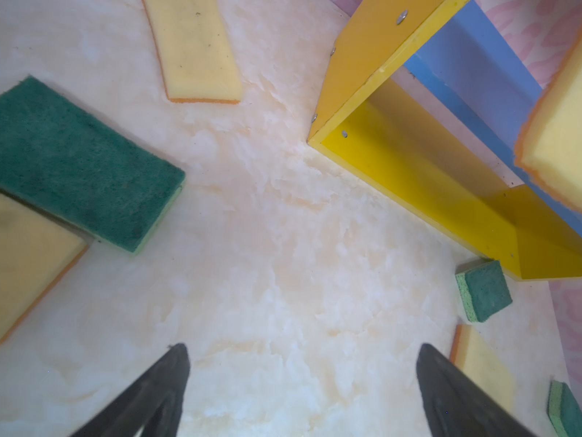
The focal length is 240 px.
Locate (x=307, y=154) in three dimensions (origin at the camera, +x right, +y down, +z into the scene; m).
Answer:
(0.020, -0.072, 0.298)

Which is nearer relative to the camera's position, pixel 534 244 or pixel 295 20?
pixel 295 20

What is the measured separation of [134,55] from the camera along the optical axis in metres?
0.232

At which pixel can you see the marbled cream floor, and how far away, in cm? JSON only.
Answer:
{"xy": [281, 264], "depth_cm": 24.7}

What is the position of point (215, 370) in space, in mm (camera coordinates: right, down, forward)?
(-60, 114, 199)

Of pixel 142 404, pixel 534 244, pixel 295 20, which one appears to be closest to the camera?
pixel 142 404

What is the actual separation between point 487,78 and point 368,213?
18.3 cm

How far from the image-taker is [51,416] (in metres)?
0.154

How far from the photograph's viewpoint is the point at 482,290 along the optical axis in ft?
1.216

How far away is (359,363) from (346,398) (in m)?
0.034

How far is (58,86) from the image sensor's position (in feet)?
0.649

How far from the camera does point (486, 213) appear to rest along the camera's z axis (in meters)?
0.449

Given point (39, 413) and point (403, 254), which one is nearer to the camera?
point (39, 413)

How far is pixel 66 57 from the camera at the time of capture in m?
0.206

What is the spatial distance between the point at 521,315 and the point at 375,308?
0.377 m

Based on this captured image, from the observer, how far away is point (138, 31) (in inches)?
9.41

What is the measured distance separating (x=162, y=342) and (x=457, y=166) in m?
0.509

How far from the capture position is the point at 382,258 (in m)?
0.314
